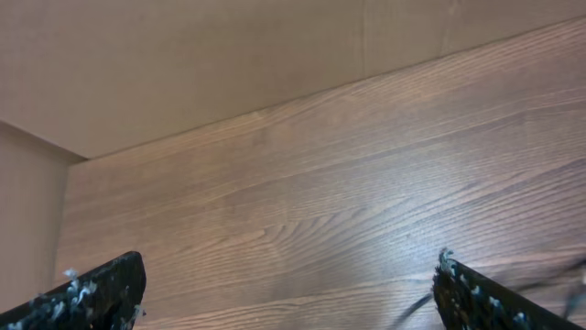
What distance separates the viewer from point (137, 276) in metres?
0.091

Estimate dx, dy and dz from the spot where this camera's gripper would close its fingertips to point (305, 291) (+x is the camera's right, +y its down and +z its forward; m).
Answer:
(0.020, 0.176, 0.398)

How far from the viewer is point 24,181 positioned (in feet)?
2.066

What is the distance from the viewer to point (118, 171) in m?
0.680

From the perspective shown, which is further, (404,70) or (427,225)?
(404,70)

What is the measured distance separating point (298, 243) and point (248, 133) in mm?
253

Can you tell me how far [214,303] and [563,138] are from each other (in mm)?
648

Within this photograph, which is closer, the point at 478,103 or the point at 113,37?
the point at 113,37

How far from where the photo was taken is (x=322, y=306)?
0.479 metres

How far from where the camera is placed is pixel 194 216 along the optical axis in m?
0.592

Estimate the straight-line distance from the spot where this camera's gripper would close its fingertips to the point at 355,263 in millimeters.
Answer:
427

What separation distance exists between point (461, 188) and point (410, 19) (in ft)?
0.956

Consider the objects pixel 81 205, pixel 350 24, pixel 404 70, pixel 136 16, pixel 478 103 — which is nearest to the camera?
pixel 136 16

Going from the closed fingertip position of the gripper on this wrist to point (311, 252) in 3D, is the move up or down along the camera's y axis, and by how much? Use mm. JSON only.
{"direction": "down", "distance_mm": 116}

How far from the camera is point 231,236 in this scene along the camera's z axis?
559 mm

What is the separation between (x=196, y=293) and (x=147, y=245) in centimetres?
15.0

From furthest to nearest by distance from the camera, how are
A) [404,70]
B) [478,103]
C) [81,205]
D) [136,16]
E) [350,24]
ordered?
[81,205] → [404,70] → [478,103] → [350,24] → [136,16]

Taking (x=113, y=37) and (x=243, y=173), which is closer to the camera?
(x=113, y=37)

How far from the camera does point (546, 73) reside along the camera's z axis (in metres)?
0.522

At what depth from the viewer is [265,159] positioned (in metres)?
0.599

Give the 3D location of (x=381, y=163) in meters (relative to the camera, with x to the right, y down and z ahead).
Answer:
(0.158, -0.003, 0.538)

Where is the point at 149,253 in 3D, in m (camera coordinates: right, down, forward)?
(-0.287, 0.175, 0.588)

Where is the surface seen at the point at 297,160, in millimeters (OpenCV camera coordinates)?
(6, -9, 581)

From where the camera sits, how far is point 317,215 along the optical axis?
53.3 centimetres

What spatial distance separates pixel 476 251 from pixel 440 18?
38.3cm

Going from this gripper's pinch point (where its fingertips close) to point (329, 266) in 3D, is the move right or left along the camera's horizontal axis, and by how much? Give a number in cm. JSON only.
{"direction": "right", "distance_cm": 6.0}

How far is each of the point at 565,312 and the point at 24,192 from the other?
98.0 centimetres
